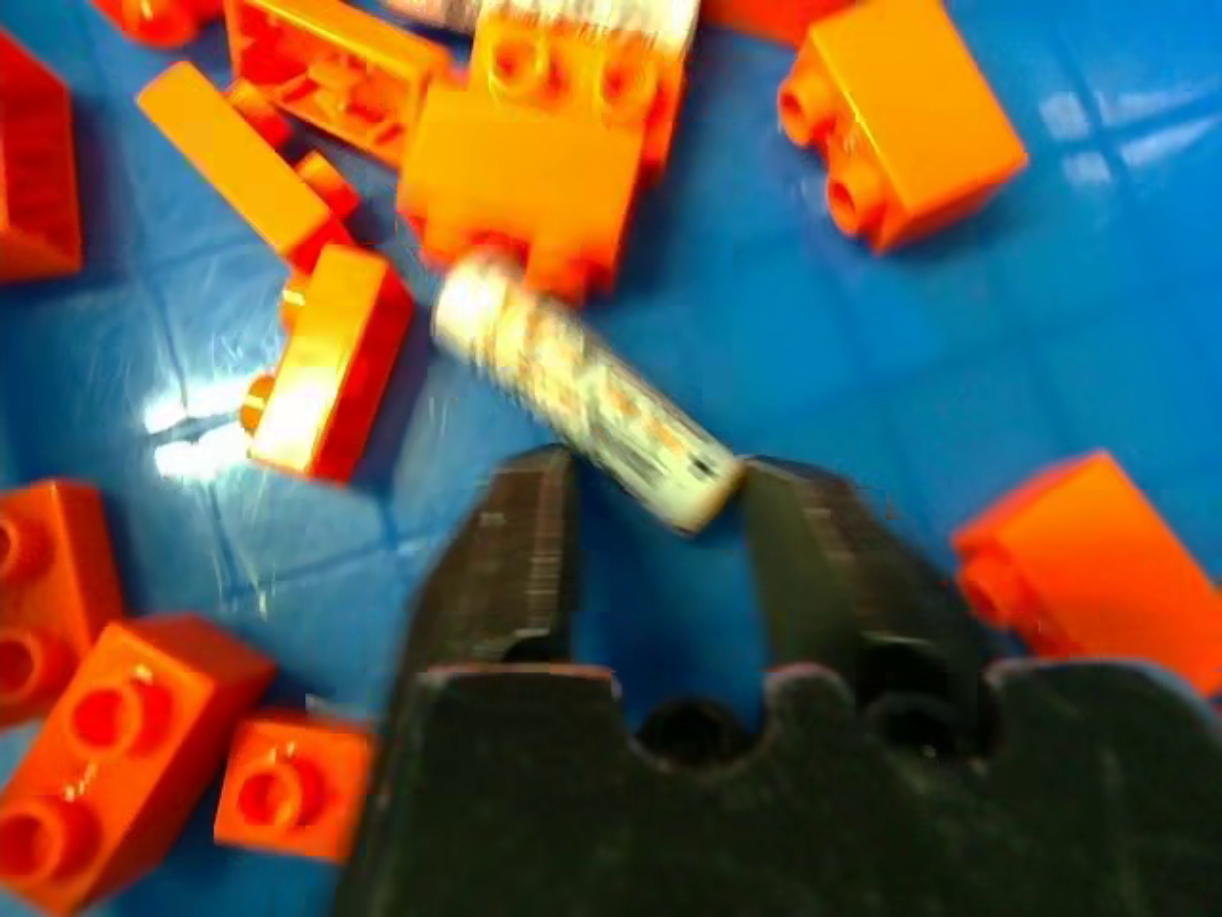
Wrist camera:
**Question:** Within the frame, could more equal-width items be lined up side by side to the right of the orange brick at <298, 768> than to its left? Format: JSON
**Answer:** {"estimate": "yes"}

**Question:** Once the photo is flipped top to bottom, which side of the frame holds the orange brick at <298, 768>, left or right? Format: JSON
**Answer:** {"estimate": "left"}

